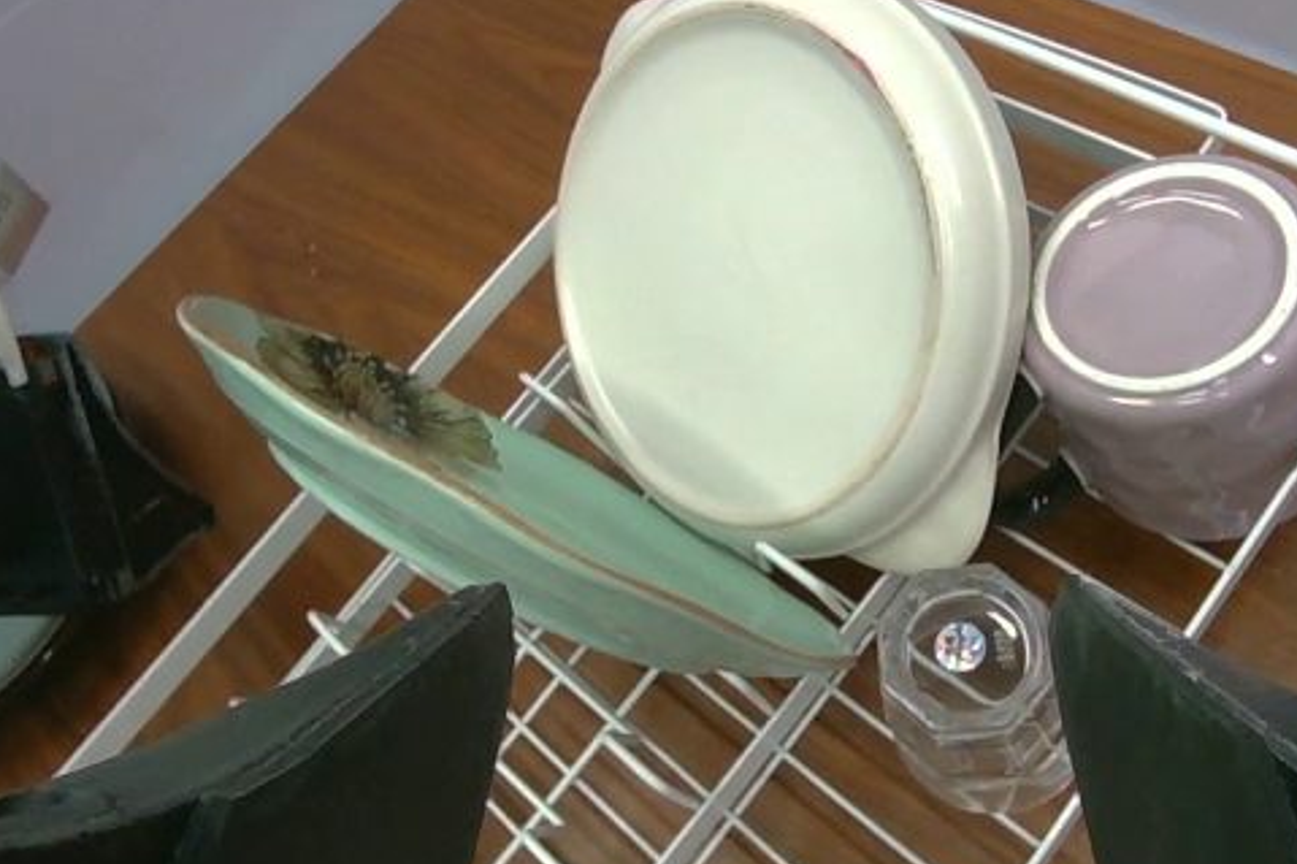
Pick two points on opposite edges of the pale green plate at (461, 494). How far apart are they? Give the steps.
Real size: about 14.9 cm
Edges: (211, 372), (818, 671)
Apparent size = sqrt((818 - 211)^2 + (671 - 372)^2) = 677 px
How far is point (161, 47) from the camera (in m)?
0.595
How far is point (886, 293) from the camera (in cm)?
29.1
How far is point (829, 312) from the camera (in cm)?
30.3
